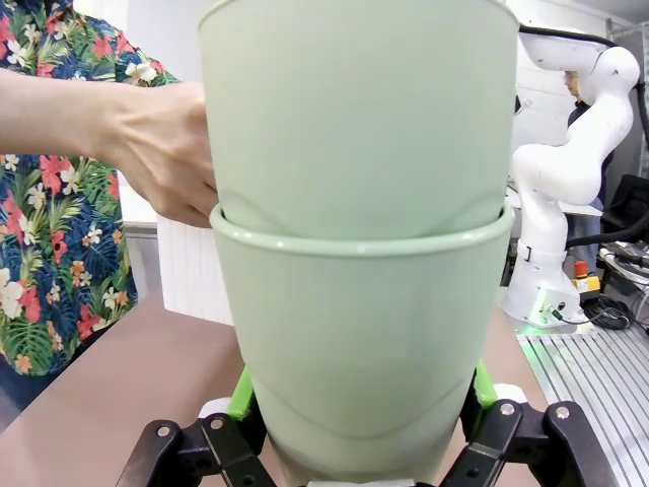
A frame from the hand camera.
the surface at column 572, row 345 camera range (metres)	0.666
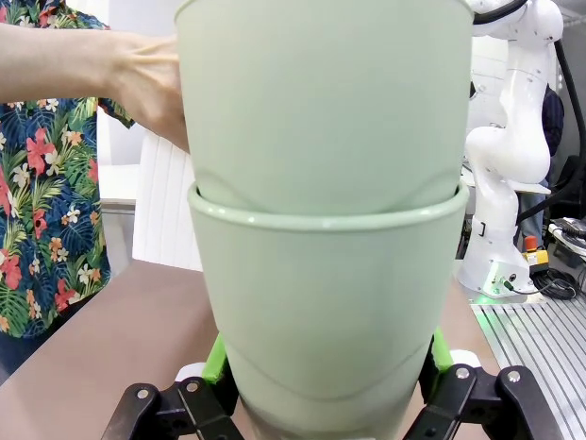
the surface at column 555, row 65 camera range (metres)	2.632
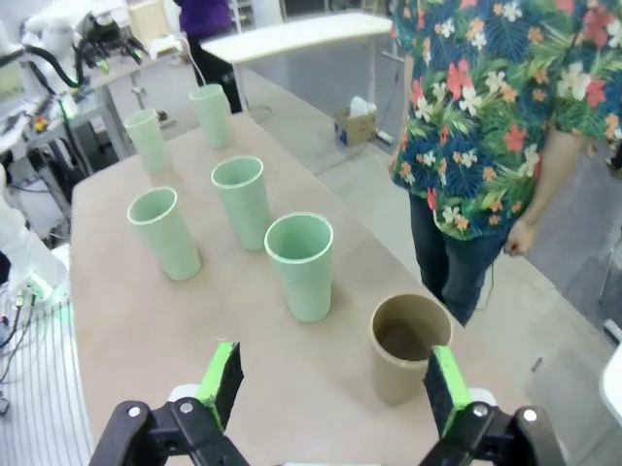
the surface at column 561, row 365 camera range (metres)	1.240
